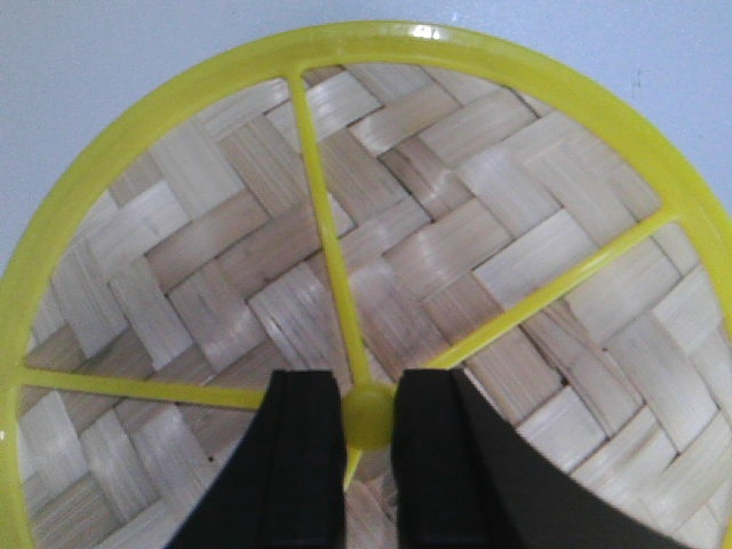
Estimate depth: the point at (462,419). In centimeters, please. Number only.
9.9
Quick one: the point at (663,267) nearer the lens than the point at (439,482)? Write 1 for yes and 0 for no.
0
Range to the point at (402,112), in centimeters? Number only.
16.0
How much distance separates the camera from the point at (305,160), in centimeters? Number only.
15.1
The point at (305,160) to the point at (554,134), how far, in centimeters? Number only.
7.1
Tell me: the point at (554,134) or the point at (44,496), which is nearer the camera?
point at (44,496)
